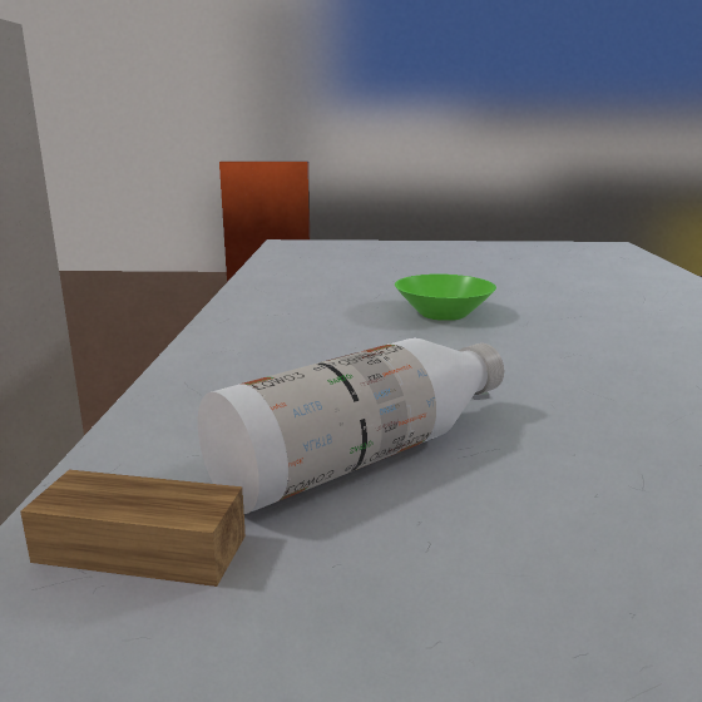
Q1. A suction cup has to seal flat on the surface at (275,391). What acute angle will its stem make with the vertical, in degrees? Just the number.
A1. 17

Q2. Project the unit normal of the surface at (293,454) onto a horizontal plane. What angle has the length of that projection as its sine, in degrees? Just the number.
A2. 80

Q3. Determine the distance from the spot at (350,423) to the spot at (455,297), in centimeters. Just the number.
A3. 29

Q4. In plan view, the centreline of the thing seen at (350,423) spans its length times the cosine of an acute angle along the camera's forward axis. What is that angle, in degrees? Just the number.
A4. 52

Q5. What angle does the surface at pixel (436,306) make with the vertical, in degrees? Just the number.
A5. 42

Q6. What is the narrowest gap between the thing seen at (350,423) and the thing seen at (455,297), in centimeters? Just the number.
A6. 16

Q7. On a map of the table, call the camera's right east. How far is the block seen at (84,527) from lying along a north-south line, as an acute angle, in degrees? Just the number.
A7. 80

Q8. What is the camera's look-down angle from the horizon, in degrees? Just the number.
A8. 19

